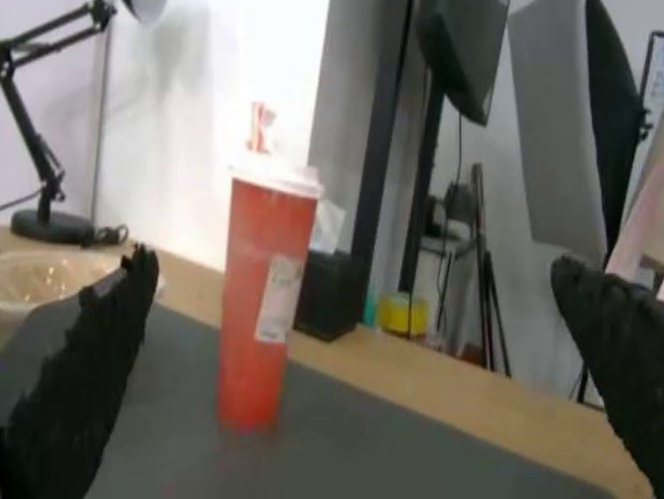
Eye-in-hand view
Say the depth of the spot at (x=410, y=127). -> 135.7 centimeters
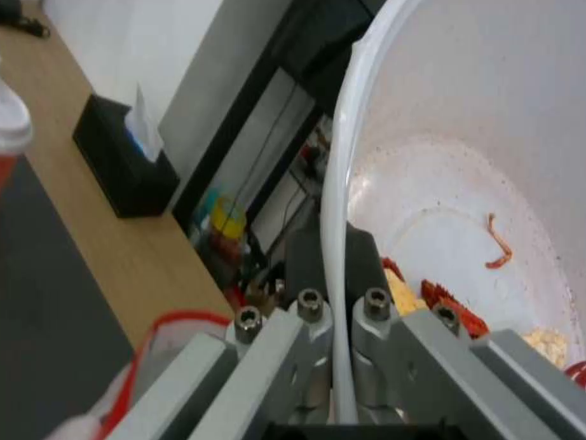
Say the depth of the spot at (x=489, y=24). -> 15.8 centimeters
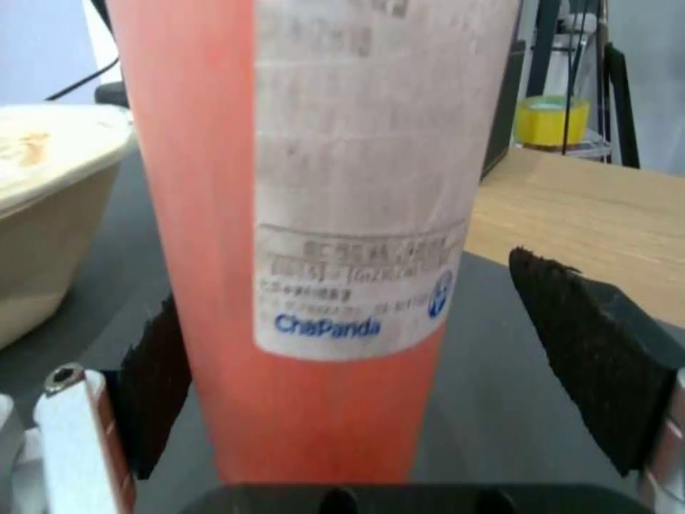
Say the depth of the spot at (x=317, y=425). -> 6.9 centimeters
